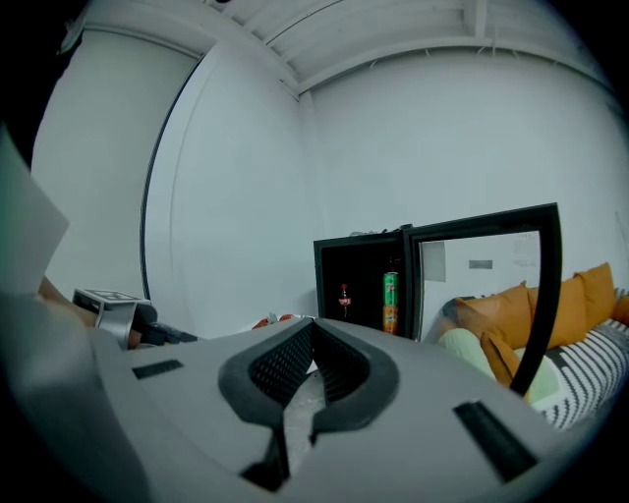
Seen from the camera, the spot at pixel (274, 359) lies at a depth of 0.063 meters.
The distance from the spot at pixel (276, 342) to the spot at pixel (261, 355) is 0.013 meters.
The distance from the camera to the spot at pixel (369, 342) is 0.070 meters.
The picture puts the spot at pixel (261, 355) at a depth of 0.057 meters.
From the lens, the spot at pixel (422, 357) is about 0.051 meters away.
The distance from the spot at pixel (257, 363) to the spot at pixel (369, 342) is 0.057 meters.
